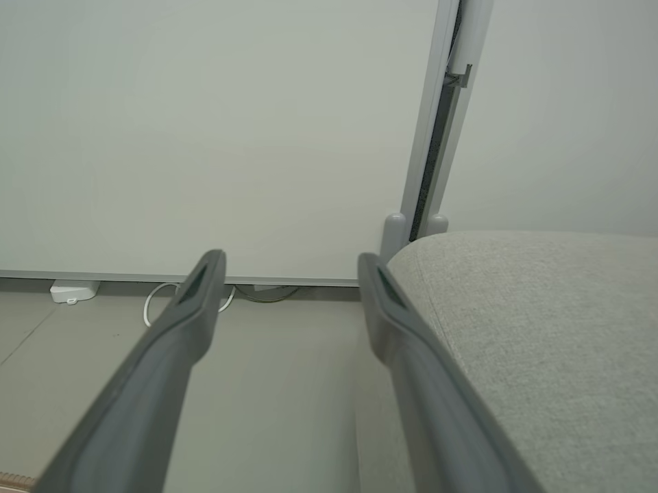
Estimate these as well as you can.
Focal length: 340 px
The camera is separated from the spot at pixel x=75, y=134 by 538 millimeters.
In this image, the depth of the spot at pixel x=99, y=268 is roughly 689 millimeters.
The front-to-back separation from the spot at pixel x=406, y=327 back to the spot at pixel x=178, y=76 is 427 millimeters.
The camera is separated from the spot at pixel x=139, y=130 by 545 millimeters.
